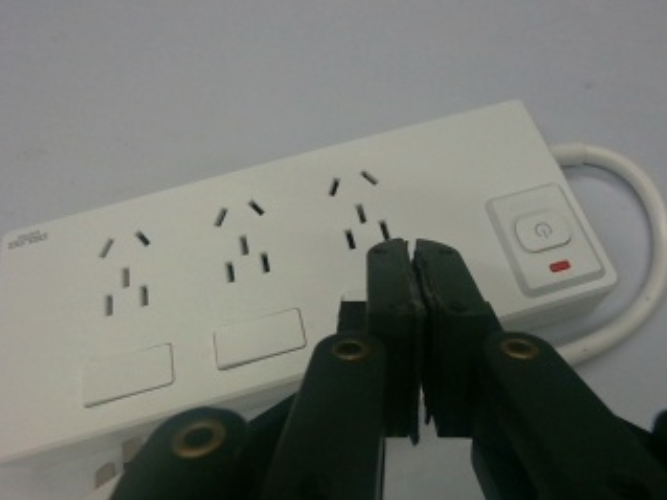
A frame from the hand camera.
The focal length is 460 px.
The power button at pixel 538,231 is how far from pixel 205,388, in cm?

Roughly 12.2 centimeters.

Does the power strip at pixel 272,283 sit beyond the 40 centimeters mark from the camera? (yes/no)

no

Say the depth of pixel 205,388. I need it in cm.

Roughly 14.8 centimeters from the viewpoint.

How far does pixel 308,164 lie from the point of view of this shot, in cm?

About 18.0 centimeters from the camera.

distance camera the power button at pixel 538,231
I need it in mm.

Estimated at 151 millimeters.

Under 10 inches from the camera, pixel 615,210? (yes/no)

yes

